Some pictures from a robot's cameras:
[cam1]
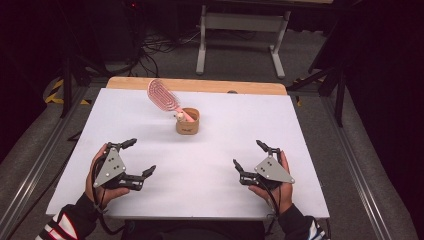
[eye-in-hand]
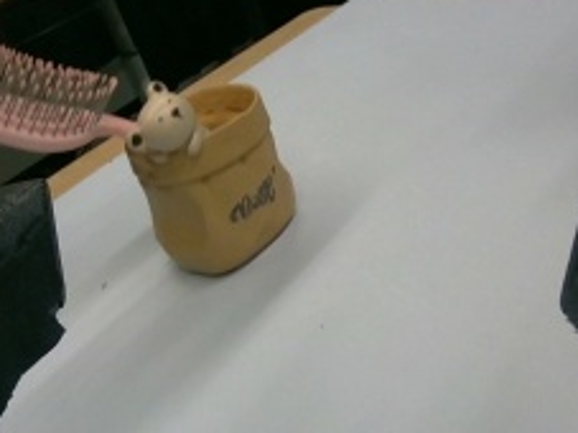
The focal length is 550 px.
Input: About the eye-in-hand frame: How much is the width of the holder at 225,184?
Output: 71 millimeters
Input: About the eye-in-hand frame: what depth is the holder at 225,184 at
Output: 280 millimeters
